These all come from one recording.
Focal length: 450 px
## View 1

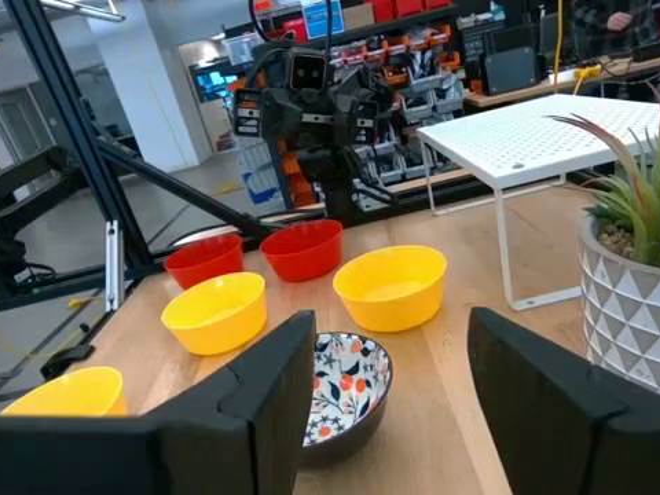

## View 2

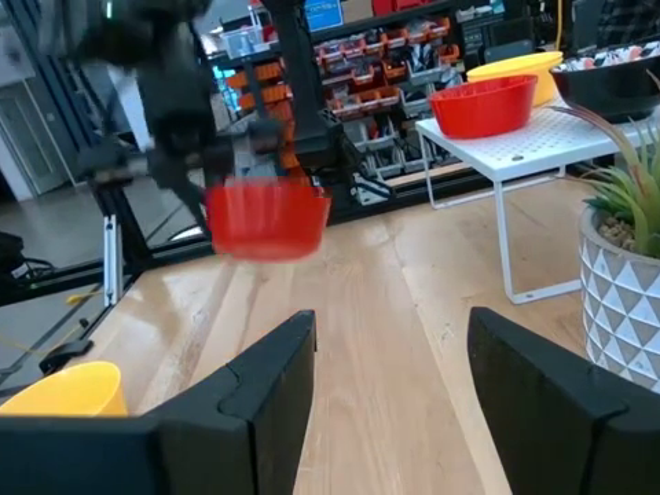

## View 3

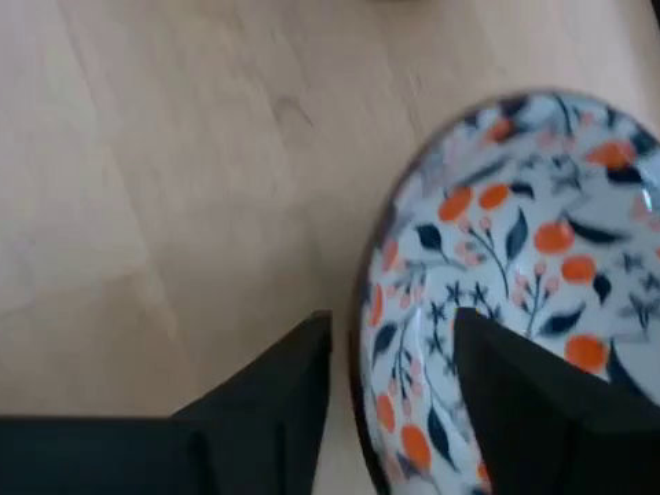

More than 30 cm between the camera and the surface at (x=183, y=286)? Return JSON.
{"result": false}
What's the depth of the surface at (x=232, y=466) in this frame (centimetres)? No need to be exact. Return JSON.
{"result_cm": 4}
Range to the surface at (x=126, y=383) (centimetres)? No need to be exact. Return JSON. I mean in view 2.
{"result_cm": 47}
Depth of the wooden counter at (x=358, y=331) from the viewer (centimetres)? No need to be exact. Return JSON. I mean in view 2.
{"result_cm": 45}
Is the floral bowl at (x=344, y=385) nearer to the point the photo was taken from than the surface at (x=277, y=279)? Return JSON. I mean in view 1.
{"result": true}
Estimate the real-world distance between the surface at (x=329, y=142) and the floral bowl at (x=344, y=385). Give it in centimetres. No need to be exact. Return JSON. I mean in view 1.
{"result_cm": 36}
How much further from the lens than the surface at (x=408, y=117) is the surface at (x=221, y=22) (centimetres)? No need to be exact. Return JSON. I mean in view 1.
{"result_cm": 211}
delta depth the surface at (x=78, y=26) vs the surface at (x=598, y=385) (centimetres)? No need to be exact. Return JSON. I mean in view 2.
{"result_cm": 29}
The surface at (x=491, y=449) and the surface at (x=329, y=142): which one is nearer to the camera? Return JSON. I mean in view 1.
{"result": "surface at (x=491, y=449)"}
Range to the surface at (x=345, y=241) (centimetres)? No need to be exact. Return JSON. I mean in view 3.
{"result_cm": 15}
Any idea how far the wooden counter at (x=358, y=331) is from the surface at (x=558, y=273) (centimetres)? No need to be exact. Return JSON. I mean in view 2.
{"result_cm": 21}
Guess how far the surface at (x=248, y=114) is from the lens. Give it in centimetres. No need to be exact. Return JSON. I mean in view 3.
{"result_cm": 14}
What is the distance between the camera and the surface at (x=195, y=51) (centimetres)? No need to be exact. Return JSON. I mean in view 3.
{"result_cm": 14}
